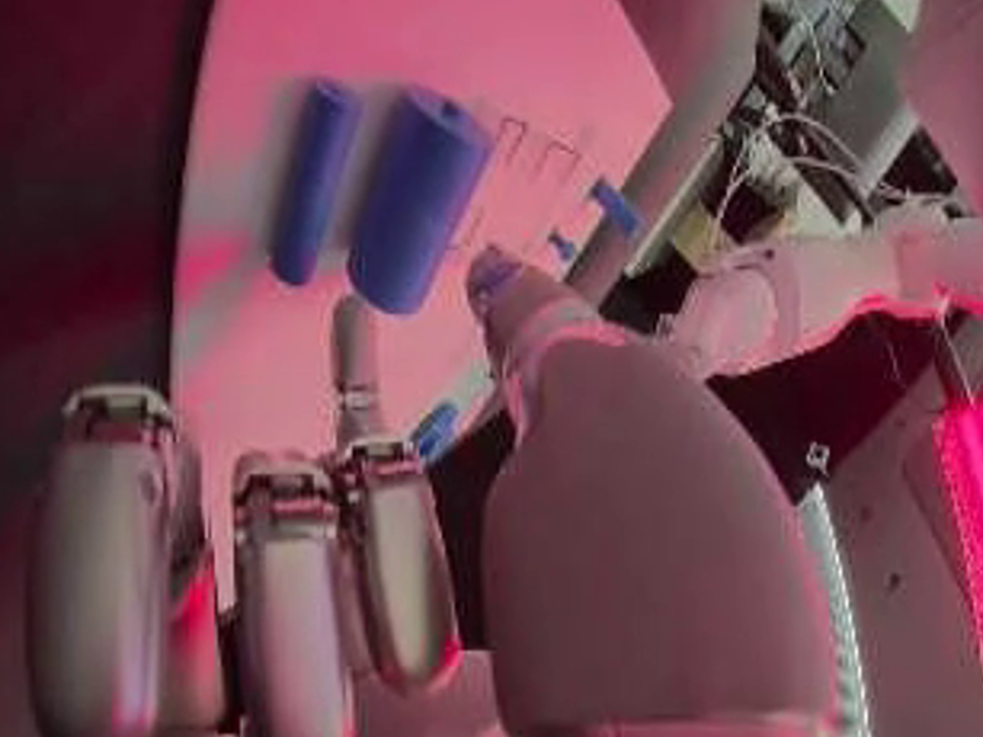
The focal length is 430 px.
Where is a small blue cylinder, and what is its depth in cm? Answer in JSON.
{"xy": [437, 152], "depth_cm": 11.8}
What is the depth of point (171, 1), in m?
0.064
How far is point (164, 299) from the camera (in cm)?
11.2
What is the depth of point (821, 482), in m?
2.444
